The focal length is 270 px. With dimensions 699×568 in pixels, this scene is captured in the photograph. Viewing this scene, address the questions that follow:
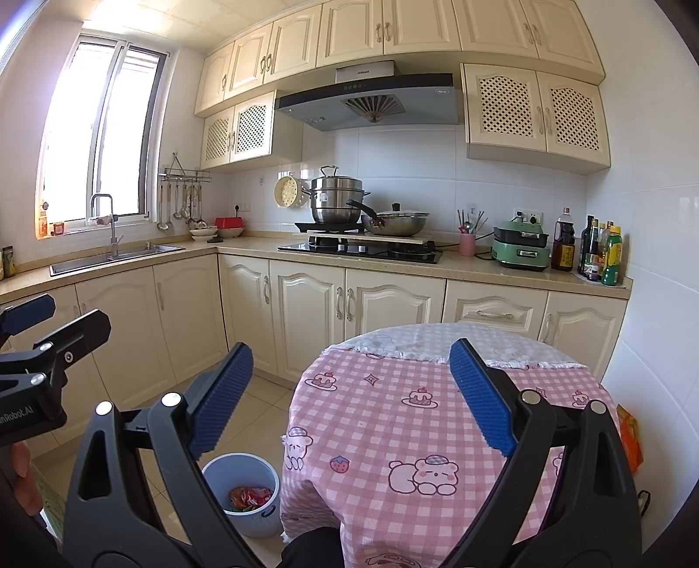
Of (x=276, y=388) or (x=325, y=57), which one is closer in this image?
(x=325, y=57)

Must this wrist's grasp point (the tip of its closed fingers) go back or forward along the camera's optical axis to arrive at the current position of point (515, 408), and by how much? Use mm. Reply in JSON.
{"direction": "back", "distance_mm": 64}

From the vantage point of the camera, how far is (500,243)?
3.330 ft

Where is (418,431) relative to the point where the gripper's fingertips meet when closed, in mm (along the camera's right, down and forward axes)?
(87, 178, 174)

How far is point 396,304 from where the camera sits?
41.20 inches

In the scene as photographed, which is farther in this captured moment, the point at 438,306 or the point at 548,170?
the point at 548,170

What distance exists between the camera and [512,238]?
945mm

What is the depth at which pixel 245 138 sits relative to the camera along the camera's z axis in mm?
1543

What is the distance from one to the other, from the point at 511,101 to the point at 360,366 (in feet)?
4.204

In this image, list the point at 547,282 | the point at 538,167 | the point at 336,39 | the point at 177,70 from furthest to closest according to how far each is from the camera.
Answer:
1. the point at 177,70
2. the point at 538,167
3. the point at 336,39
4. the point at 547,282

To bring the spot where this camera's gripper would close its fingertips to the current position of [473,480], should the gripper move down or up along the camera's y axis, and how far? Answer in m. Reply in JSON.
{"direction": "down", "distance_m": 0.199}

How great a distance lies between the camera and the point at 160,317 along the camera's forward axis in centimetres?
108.4

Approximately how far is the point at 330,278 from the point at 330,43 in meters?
1.254

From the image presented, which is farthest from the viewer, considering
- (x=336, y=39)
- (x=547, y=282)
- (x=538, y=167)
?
(x=538, y=167)

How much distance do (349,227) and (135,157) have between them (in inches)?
63.84

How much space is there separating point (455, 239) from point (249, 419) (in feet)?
4.756

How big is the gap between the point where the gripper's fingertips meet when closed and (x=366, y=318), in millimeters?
1000

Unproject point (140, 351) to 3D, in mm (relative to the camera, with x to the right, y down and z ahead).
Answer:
(-1024, 398, 967)

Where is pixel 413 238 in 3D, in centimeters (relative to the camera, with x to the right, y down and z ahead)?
(27.5, -13.6, 118.0)

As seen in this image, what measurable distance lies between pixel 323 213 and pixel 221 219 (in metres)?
1.002

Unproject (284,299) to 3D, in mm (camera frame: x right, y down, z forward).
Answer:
(-325, 144, 1275)

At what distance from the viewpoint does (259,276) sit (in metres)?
1.319

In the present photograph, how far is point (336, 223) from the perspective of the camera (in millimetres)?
1382

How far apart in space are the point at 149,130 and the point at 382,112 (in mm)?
1639

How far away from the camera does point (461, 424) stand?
30.6 centimetres

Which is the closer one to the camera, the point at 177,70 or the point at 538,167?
the point at 538,167

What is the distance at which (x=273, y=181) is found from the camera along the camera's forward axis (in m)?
1.883
